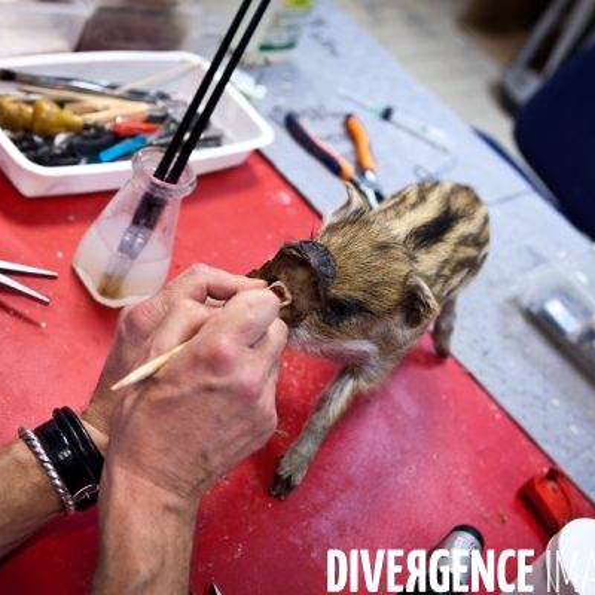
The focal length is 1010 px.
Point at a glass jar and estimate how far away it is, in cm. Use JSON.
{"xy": [133, 235], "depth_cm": 75.8}
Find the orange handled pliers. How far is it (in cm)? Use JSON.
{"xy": [338, 159], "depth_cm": 98.2}
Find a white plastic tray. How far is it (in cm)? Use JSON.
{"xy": [113, 70], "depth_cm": 93.1}
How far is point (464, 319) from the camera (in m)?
0.930
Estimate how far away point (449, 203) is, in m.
0.853
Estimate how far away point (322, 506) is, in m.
0.742
